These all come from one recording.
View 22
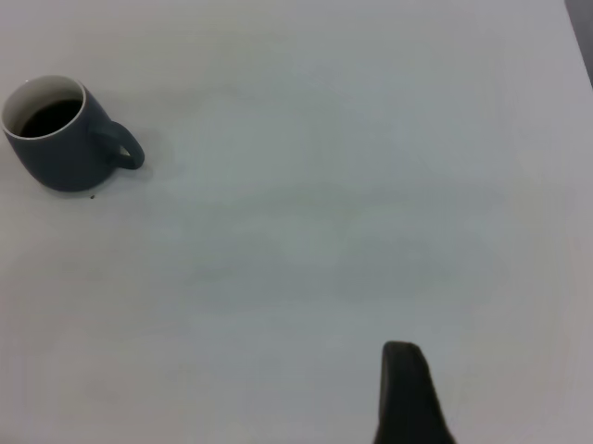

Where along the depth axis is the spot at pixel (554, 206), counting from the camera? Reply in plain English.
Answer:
53.2 centimeters or so.
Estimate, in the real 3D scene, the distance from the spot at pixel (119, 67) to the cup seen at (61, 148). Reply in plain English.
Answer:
Around 17.9 centimeters.
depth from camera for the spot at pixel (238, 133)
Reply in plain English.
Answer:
Around 58.7 centimeters.
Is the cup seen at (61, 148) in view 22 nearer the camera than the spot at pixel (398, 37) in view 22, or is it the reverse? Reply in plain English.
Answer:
The cup seen at (61, 148) in view 22, I think.
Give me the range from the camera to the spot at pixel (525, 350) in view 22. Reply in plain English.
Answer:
Looks like 46.8 centimeters.
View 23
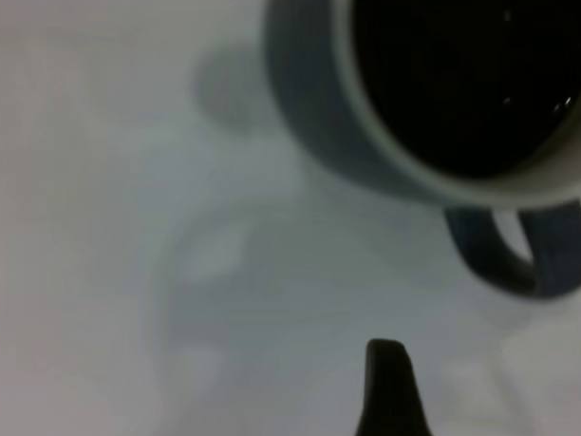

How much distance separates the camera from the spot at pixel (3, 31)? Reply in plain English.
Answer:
The depth is 18.8 centimeters.
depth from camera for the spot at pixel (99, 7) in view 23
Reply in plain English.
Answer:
Its depth is about 19.1 centimeters.
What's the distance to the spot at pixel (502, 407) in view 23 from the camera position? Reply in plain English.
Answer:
The camera is 24.5 centimeters from the spot at pixel (502, 407) in view 23.
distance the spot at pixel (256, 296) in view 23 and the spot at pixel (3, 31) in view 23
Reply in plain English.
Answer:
About 12.4 centimeters, straight-line.
